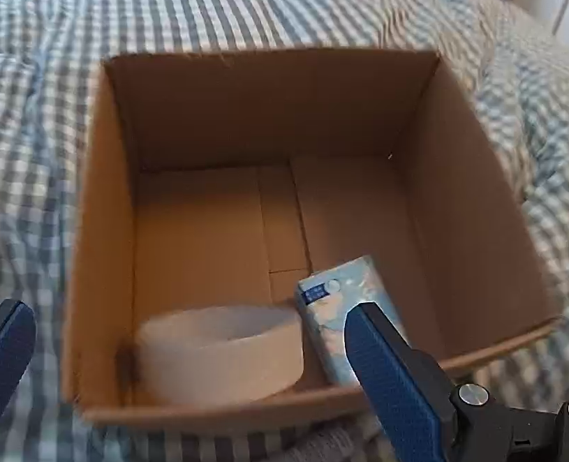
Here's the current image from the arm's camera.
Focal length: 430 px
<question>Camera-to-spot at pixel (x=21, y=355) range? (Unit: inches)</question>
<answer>About 3.5in.</answer>
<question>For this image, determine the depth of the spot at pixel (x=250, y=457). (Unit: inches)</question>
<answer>About 8.6in.</answer>
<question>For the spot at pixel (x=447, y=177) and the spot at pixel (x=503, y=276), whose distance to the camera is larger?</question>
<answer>The spot at pixel (x=447, y=177).</answer>
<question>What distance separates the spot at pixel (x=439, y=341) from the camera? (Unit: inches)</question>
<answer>About 10.9in.</answer>
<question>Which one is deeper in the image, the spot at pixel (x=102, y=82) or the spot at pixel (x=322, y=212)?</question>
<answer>The spot at pixel (x=322, y=212).</answer>
